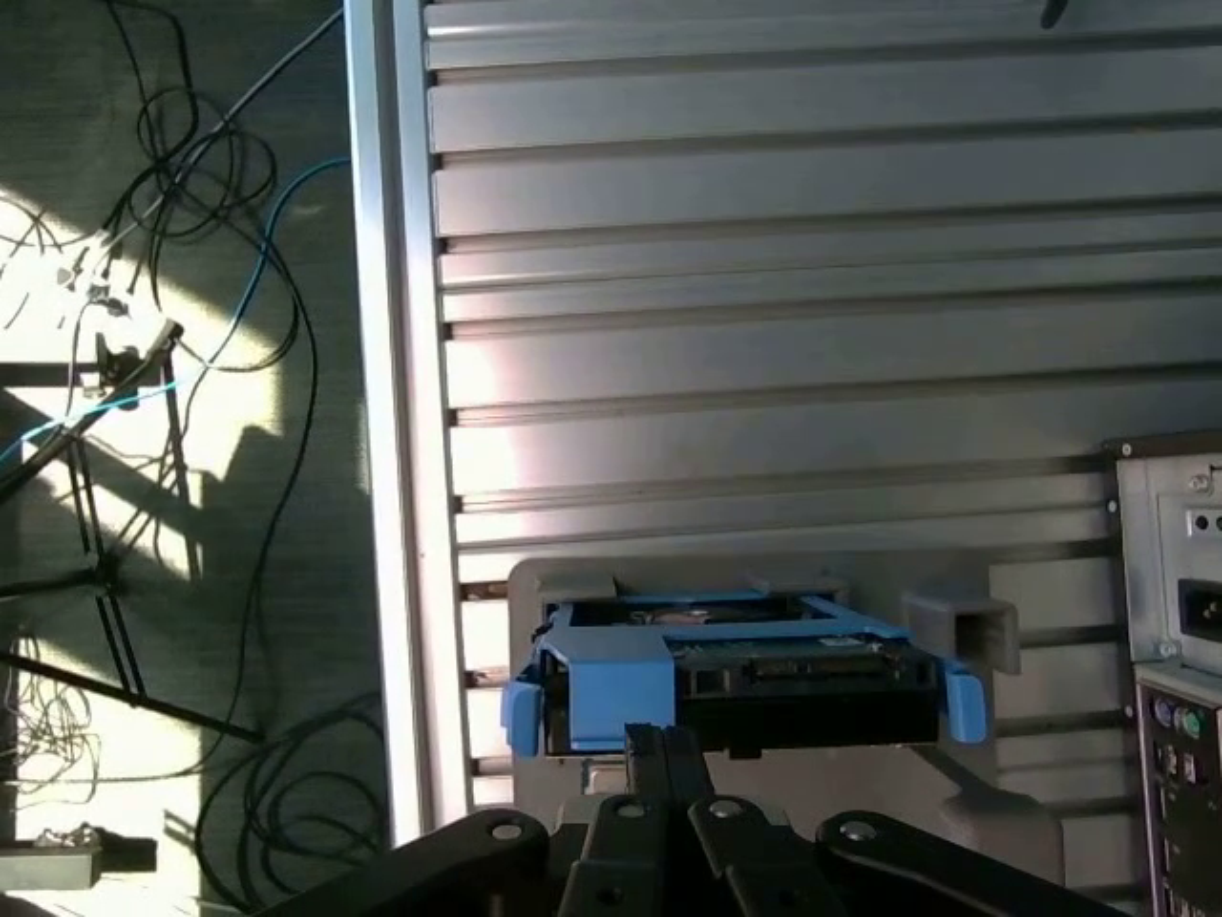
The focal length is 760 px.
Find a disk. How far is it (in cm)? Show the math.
Position in the image: (764, 671)
Opposite edges: (510, 677), (972, 673)
Apparent span = √((972 - 510)² + (677 - 673)²) = 462 px
Physical span ≈ 11.6 cm
Depth = focal length · physical span / apparent span = 760 · 11.6 / 462 = 19.1 cm
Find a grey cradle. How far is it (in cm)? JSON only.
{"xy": [976, 629], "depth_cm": 32.0}
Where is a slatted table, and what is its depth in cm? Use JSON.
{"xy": [764, 285], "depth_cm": 35.1}
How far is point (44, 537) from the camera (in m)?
1.161
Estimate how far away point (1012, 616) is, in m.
0.303
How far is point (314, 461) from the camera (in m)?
1.187
